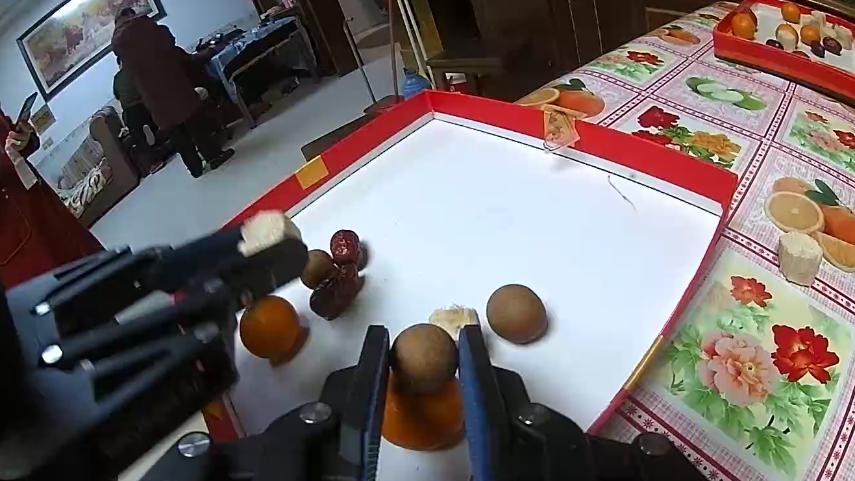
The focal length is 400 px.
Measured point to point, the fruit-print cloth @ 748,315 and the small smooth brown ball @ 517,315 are 0.12 m apart.
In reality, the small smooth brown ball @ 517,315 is 0.02 m wide.
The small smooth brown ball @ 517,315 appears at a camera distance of 0.15 m.
